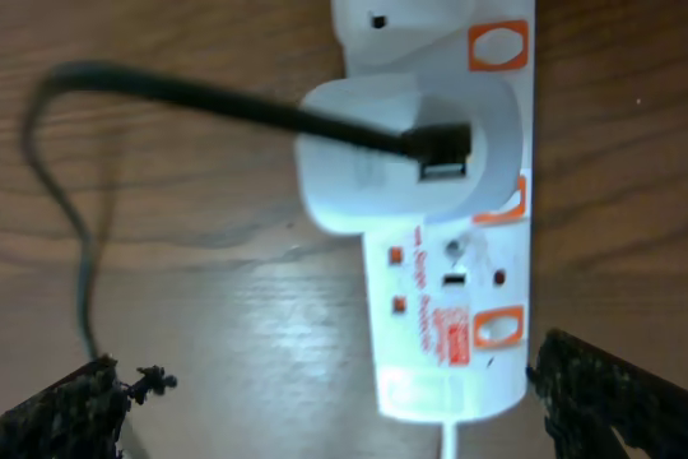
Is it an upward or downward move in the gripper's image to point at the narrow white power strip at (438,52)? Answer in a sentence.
Seen from the hand camera, aiming at the narrow white power strip at (438,52) calls for a shift up.
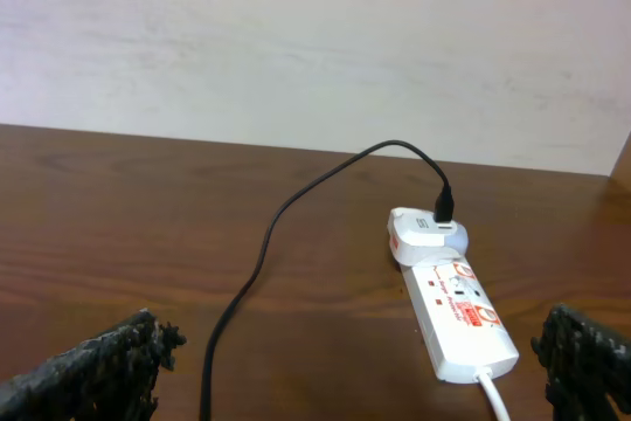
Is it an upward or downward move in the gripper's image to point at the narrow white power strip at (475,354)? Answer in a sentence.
Seen from the hand camera, aiming at the narrow white power strip at (475,354) calls for a shift down.
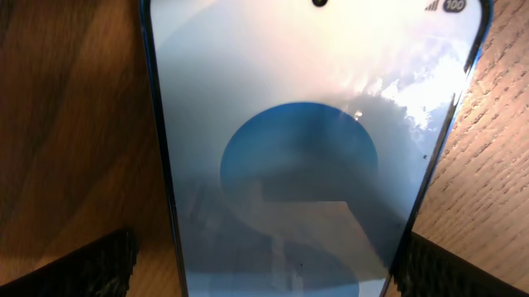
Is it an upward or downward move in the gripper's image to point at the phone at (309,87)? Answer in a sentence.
Seen from the hand camera, aiming at the phone at (309,87) calls for a shift up.
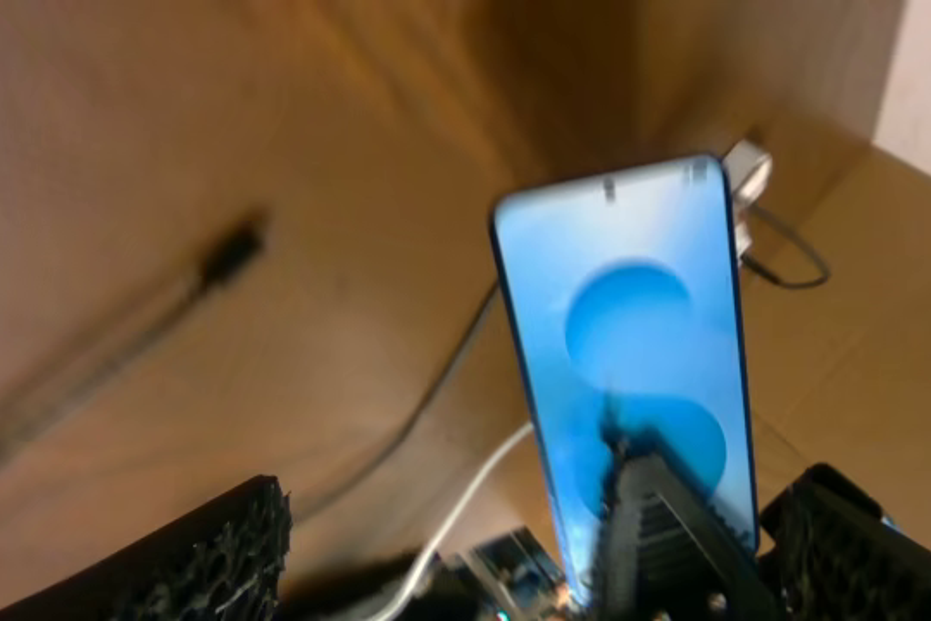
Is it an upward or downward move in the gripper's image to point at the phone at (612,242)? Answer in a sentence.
Seen from the hand camera, aiming at the phone at (612,242) calls for a shift up.
